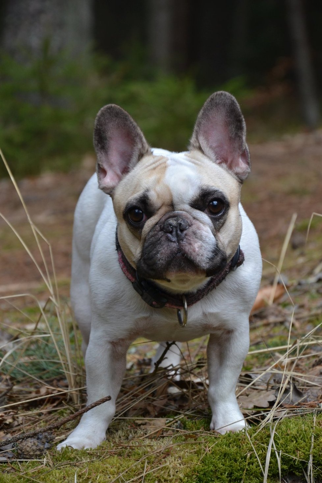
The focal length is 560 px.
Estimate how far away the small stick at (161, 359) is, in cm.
323.2
